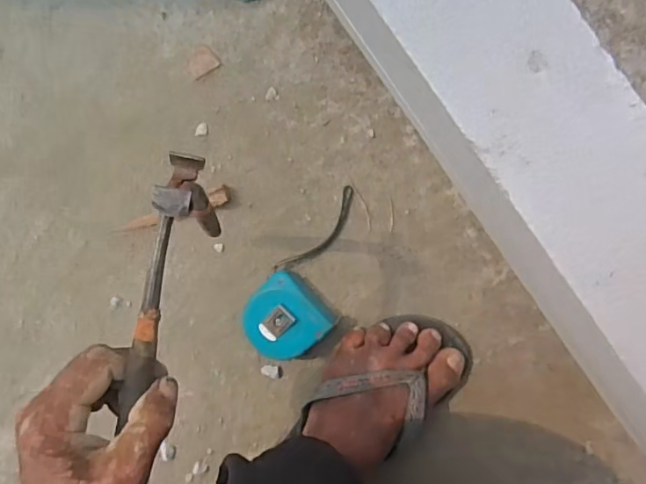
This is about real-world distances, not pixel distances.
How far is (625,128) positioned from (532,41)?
0.08m

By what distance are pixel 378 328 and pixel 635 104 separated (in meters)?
0.30

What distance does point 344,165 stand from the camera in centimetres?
56.1

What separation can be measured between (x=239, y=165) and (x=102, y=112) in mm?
167

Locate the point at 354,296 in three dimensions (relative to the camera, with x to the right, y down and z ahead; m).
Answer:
(0.032, 0.055, 0.577)

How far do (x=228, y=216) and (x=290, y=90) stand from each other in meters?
0.15

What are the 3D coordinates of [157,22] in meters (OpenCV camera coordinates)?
(-0.177, -0.236, 0.568)

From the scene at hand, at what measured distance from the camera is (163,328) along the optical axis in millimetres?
602

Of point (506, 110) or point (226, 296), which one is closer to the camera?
point (506, 110)

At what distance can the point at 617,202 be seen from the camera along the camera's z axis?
34.9 centimetres

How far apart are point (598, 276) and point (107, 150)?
484 mm

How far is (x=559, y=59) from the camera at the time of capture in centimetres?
34.1

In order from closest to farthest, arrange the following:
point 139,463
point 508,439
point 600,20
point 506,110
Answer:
1. point 139,463
2. point 506,110
3. point 600,20
4. point 508,439

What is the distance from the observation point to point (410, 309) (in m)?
0.57

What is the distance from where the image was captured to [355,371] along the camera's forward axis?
548 mm

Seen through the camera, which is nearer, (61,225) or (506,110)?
(506,110)

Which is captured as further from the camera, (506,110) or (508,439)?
(508,439)

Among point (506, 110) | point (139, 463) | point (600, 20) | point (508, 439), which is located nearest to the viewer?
point (139, 463)

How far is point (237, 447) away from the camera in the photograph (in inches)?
23.80

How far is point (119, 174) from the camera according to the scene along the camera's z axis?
58.8cm

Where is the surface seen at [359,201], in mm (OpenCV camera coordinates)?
(37, -42, 564)

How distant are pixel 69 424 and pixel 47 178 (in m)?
0.38

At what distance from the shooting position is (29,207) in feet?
1.99
